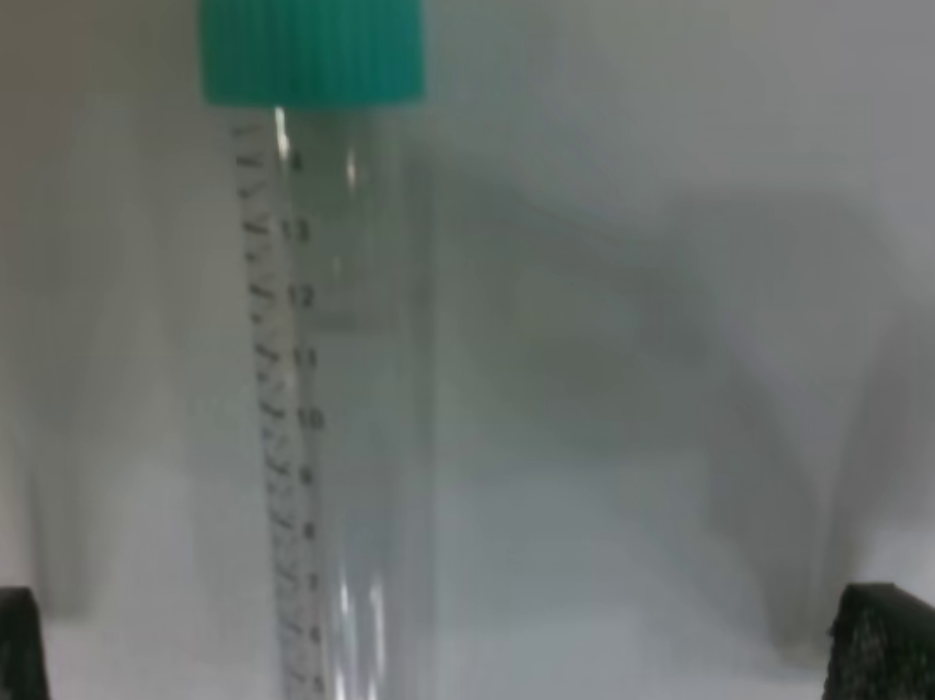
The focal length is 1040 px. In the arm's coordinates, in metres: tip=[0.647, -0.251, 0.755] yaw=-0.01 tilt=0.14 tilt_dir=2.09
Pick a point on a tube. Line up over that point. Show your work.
Tube: at (341, 480)
Where the gripper would land: (427, 614)
Offset right in the picture ≈ -0.010 m
Offset up in the picture ≈ 0.017 m
Picture right, in the arm's axes = (cos(yaw), sin(yaw)) = (cos(-0.01), sin(-0.01)) = (1.000, -0.010)
Picture up, in the arm's axes = (-sin(yaw), cos(yaw)) = (0.010, 1.000)
Move = offset right × picture right + offset up × picture up = -0.010 × (1.000, -0.010) + 0.017 × (0.010, 1.000) = (-0.010, 0.017) m
Goal = tip + move = (0.647, -0.251) + (-0.010, 0.017) = (0.637, -0.234) m
Length of the move = √((-0.010)² + 0.017²) = 0.01972 m
Lined up already (within 0.02 m)? 0.01972 < 0.02, so yes
